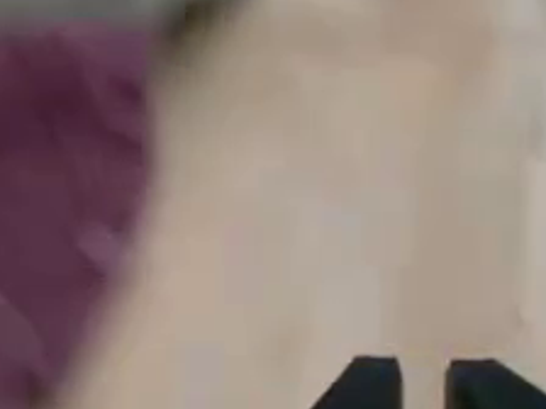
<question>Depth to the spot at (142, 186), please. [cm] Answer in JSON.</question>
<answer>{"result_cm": 33.3}</answer>
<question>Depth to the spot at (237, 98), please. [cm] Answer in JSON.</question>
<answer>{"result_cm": 38.0}</answer>
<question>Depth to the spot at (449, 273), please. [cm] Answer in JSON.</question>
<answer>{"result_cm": 31.1}</answer>
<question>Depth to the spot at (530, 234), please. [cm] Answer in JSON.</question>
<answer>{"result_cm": 32.2}</answer>
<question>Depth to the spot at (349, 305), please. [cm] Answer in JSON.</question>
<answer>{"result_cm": 30.2}</answer>
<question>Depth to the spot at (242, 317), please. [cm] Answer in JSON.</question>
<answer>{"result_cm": 30.0}</answer>
